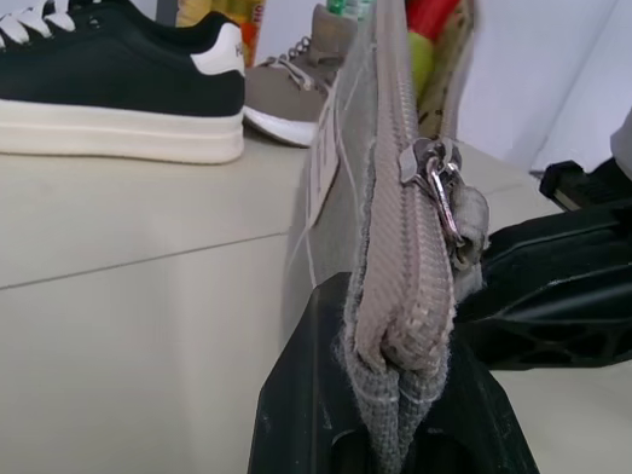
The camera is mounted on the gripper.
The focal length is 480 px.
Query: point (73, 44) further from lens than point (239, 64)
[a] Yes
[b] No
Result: b
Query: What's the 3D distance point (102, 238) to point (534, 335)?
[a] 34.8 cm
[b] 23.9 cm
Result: b
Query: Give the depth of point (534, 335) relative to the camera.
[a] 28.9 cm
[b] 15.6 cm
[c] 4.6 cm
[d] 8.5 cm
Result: d
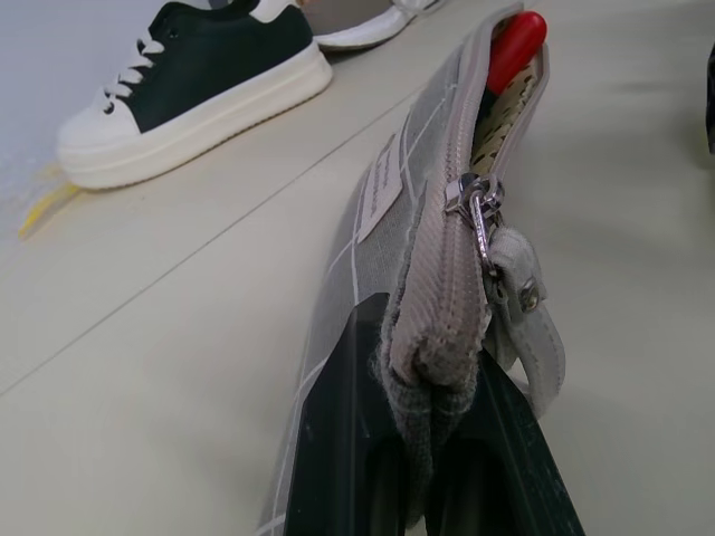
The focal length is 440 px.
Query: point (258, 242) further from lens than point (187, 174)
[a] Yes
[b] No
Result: b
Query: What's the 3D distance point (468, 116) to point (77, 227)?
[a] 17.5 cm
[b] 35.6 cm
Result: b
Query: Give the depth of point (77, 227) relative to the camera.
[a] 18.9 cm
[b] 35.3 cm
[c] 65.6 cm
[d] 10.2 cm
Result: b
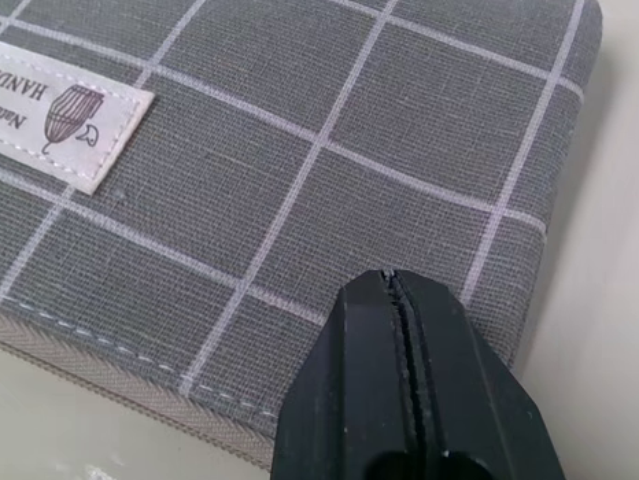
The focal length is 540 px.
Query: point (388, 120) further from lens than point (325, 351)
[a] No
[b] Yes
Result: b
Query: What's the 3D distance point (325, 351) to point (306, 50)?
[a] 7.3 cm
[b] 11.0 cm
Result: a
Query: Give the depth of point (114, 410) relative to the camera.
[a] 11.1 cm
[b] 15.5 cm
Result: a
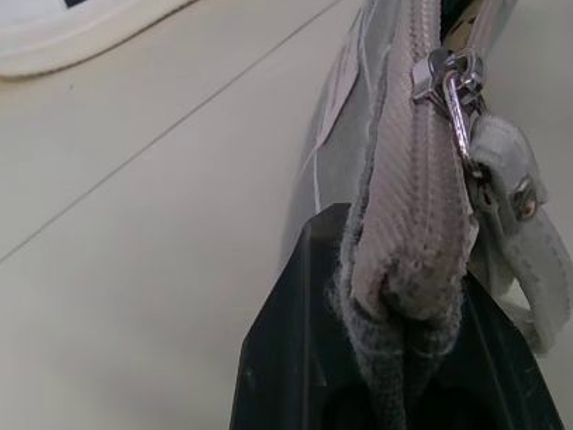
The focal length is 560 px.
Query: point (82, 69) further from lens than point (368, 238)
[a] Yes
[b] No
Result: a
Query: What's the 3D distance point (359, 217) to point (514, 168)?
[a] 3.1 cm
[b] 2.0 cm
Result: b
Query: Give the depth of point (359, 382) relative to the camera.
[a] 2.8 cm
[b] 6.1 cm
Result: b
